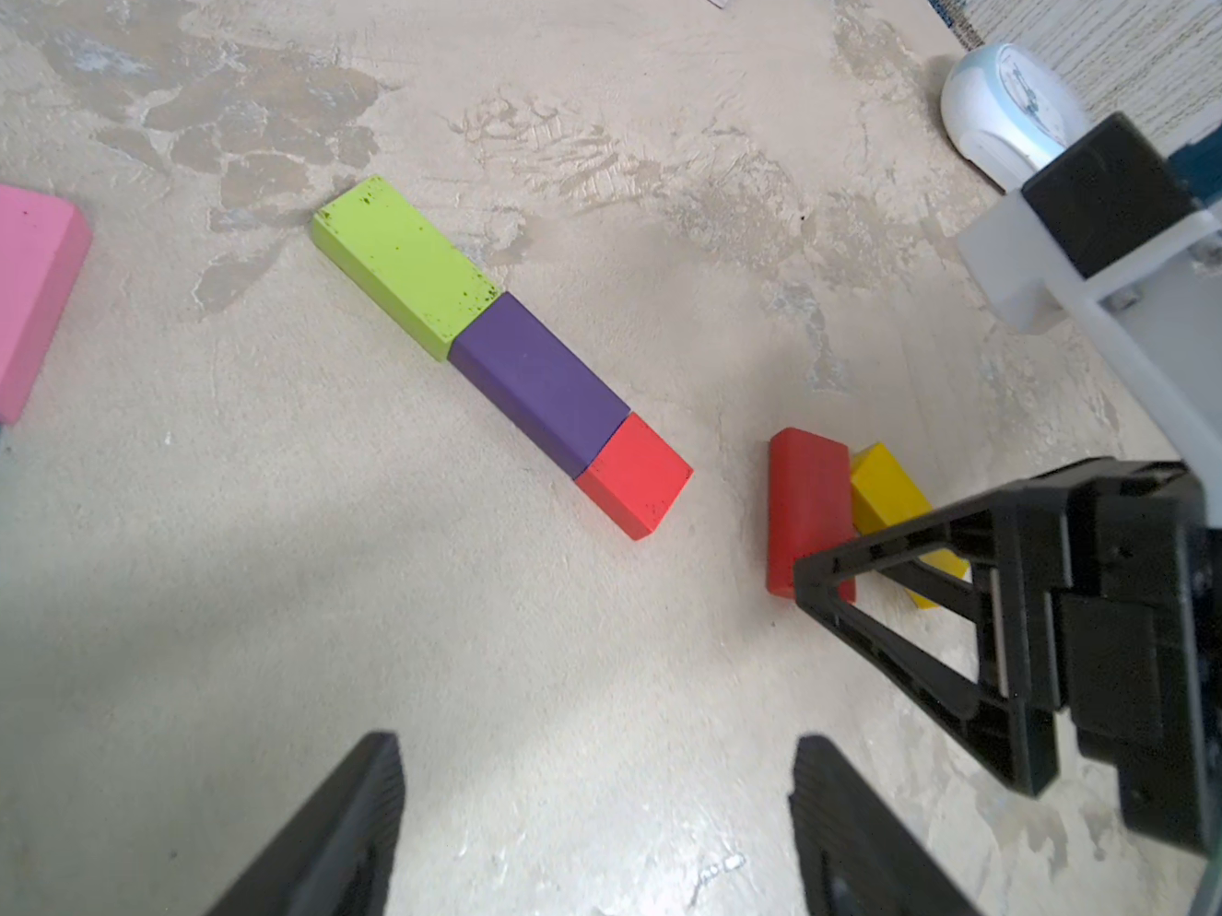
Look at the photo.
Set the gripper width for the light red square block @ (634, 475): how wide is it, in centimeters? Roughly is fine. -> 3 centimeters
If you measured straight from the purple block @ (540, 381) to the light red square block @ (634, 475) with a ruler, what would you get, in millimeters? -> 45 millimeters
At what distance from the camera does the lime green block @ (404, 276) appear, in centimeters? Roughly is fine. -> 21 centimeters
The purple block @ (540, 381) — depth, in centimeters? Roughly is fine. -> 22 centimeters
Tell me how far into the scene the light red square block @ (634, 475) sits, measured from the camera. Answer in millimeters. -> 216 millimeters
